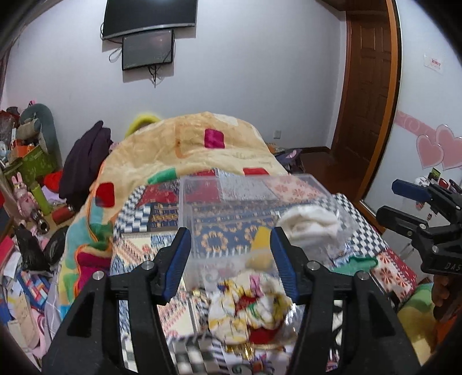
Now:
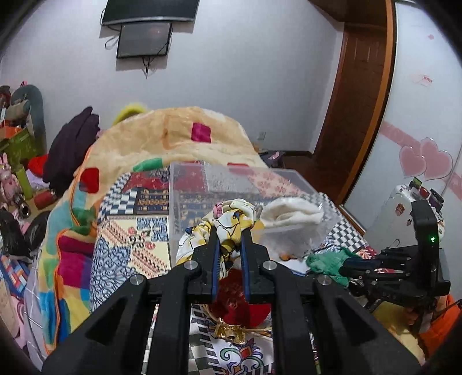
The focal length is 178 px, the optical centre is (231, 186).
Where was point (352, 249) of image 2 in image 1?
[372, 254]
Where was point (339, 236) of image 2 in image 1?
[359, 241]
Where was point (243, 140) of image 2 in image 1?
[258, 142]
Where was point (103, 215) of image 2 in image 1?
[118, 233]
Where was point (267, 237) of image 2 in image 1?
hidden
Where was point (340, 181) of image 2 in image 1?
[360, 175]
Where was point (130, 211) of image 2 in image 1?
[144, 228]
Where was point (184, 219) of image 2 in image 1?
[199, 235]
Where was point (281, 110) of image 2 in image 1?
[294, 107]
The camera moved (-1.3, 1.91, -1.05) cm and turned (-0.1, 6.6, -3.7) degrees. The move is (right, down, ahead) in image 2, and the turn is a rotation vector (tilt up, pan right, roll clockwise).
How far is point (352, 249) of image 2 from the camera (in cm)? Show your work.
Match in image 1: (372, 254)
Lens distortion: too large to triangulate
Depth ≈ 29.4 cm
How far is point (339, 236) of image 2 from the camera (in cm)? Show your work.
Match in image 1: (359, 241)
Lens distortion: too large to triangulate
Depth ≈ 32.5 cm
